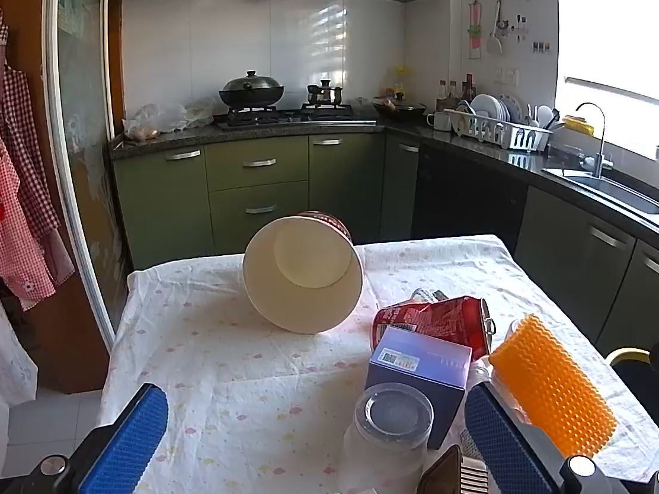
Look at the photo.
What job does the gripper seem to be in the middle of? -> It may be about to sort or clear away the items on the table.
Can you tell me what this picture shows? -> An open gripper with blue pads reaches over a cloth-covered table holding a tipped paper tub, a red can, a purple box, a clear plastic cup and an orange bumpy item, with a green-cabinet kitchen behind.
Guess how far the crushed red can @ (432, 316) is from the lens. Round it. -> About 13 in
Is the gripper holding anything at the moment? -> No, nothing between its jaws
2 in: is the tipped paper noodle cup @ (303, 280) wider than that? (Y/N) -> Y
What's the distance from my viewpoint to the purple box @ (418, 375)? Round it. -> About 10 in
